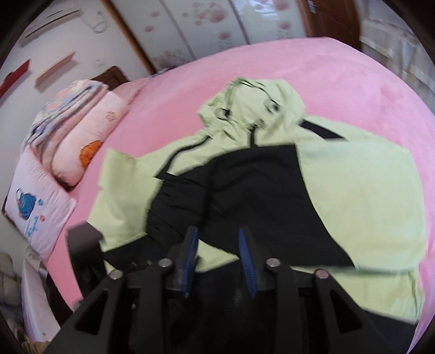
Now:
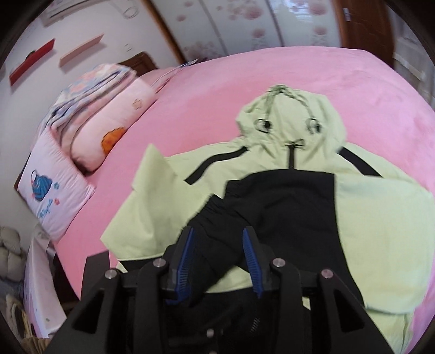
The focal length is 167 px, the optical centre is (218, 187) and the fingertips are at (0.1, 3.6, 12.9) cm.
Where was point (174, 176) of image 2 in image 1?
[134, 169]
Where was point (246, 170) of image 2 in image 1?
[209, 155]
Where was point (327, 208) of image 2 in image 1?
[293, 176]
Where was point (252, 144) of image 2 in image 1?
[214, 132]
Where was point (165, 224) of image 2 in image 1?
[133, 210]
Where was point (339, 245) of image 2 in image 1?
[313, 209]
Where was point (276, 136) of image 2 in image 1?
[236, 121]
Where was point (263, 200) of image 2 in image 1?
[227, 178]
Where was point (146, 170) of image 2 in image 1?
[108, 168]
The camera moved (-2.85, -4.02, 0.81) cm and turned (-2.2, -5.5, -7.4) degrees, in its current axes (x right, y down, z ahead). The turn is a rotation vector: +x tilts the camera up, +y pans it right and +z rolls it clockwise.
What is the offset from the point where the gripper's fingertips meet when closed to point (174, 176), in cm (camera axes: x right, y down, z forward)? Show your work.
Match in image 1: (134, 169)
Lens distortion: too large to triangulate
Estimated depth ≈ 31.4 cm
Right of the camera = (x − centre x) × depth ÷ focal length = (174 − 218) × 31.4 ÷ 167 = -8.3 cm
Down from the camera = (y − centre y) × depth ÷ focal length = (176 − 187) × 31.4 ÷ 167 = -2.1 cm
Offset = (right, down, depth) − fingertips = (-8.3, -2.1, 31.4) − (0.1, 3.6, 12.9) = (-8.4, -5.7, 18.5) cm
Between the fingers? no
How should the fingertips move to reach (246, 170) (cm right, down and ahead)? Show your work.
Match in image 1: (209, 155)
Lens distortion: small
Without the rotation = (209, 155) rotated by (2.2, 5.5, 7.4) degrees = (230, 148)
Parallax in y = 148 − 170 = -22 px
Pixels from centre = 148 − 187 = -39 px
Depth = (focal length × move down − pixels from centre × move ahead) ÷ parallax = (167 × (-4.02) − (-39) × 0.81) ÷ (-22) = (-671.34 − (-31.59)) ÷ (-22) = -639.75 ÷ (-22) = 29.1 cm
Right of the camera = (x − centre x) × depth ÷ focal length = (246 − 218) × 29.1 ÷ 167 = 4.9 cm
Down from the camera = (y − centre y) × depth ÷ focal length = (170 − 187) × 29.1 ÷ 167 = -3.0 cm
Offset = (right, down, depth) − fingertips = (4.9, -3.0, 29.1) − (0.1, 3.6, 12.9) = (4.8, -6.6, 16.2) cm
Between the fingers? no
